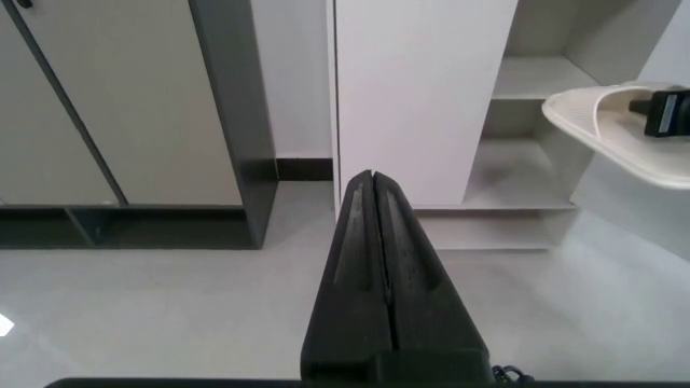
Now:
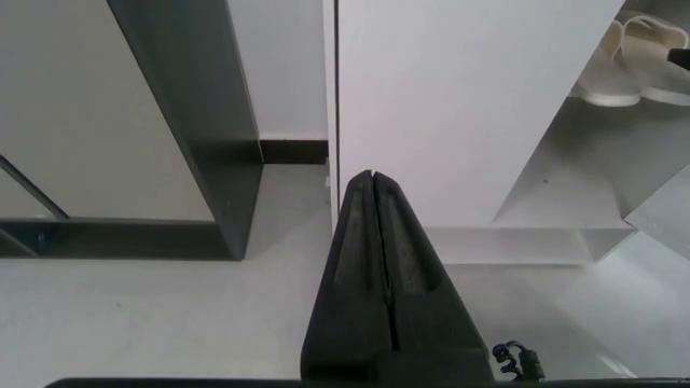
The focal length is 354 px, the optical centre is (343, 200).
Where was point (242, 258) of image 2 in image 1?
[261, 248]
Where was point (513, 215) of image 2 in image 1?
[479, 199]
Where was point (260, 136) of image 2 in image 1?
[277, 155]
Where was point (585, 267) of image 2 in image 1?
[551, 251]
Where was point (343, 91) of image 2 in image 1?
[340, 92]
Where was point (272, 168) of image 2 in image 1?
[285, 184]
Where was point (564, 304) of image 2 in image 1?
[533, 280]
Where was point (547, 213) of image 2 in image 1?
[506, 198]
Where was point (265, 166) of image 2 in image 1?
[280, 182]
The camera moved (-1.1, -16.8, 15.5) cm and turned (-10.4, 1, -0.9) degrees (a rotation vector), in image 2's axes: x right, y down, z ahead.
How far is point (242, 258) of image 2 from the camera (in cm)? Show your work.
Same point in image 1: (261, 248)
Lens distortion: small
With the camera's turn undone = (261, 248) rotated by (10.4, -1, 0.9) degrees = (255, 182)
Parallax in y = 182 − 258 = -76 px
Pixels from centre = 182 − 200 = -18 px
Depth = (focal length × move down − pixels from centre × move ahead) ÷ parallax = (354 × (-16.8) − (-18) × 15.5) ÷ (-76) = (-5947.2 − (-279)) ÷ (-76) = -5668.2 ÷ (-76) = 74.6 cm
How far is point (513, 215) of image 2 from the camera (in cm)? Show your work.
Same point in image 1: (479, 199)
Lens distortion: small
With the camera's turn undone = (479, 199) rotated by (10.4, -1, 0.9) degrees = (475, 136)
Parallax in y = 136 − 215 = -79 px
Pixels from centre = 136 − 200 = -64 px
Depth = (focal length × move down − pixels from centre × move ahead) ÷ parallax = (354 × (-16.8) − (-64) × 15.5) ÷ (-79) = (-5947.2 − (-992)) ÷ (-79) = -4955.2 ÷ (-79) = 62.7 cm
